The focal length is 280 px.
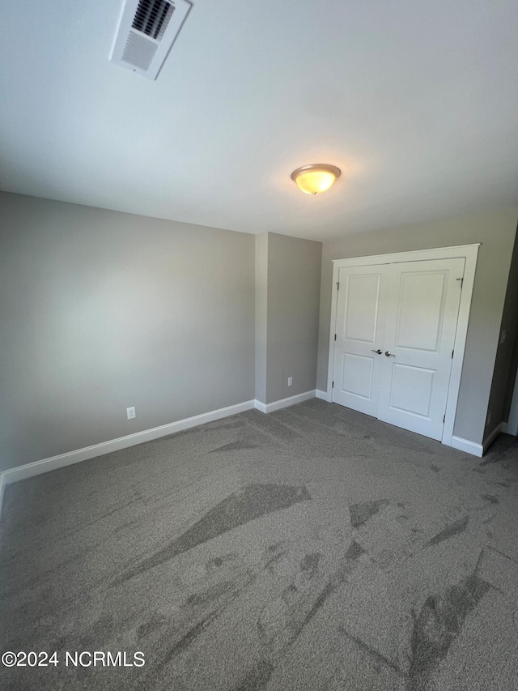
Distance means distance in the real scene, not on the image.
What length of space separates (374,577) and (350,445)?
4.87 ft

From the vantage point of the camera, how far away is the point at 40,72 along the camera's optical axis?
105cm

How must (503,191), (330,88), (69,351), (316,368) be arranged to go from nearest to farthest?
(330,88)
(503,191)
(69,351)
(316,368)

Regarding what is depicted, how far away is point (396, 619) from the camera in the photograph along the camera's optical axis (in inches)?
54.9

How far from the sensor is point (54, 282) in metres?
2.41

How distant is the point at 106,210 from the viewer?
2590mm

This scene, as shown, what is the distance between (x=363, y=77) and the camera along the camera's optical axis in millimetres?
1051

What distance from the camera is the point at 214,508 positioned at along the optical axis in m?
2.12

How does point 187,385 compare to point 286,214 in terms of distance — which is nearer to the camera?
point 286,214

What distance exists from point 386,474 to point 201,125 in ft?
9.53

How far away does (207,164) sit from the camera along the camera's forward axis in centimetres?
172

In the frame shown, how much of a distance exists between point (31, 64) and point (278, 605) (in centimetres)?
258

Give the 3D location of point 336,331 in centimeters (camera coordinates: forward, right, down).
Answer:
(404, 112, -20)

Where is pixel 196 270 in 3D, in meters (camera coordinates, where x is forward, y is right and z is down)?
(3.18, -0.71, -0.85)

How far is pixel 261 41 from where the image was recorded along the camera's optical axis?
0.92m

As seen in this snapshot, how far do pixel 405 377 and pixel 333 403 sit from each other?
3.73 feet

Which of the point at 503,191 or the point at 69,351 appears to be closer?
the point at 503,191

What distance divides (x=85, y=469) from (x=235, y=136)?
291 cm

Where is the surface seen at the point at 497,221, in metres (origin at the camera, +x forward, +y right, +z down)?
(2.55, 2.18, -1.13)

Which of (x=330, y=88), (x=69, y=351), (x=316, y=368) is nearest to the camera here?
(x=330, y=88)

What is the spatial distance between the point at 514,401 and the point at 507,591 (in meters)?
2.45

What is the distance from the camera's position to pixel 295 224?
309 cm
